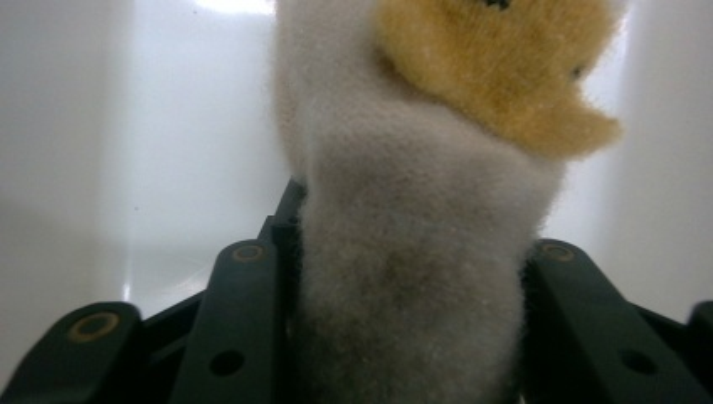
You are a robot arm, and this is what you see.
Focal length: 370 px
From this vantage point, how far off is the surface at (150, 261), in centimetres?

12.6 centimetres

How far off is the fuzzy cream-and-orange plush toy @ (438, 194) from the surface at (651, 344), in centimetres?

3.9 centimetres

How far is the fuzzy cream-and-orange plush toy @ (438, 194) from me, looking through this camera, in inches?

2.4 inches

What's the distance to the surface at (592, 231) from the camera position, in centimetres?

15.3 centimetres

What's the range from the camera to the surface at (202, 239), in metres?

0.129 metres

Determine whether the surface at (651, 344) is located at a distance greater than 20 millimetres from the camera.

yes

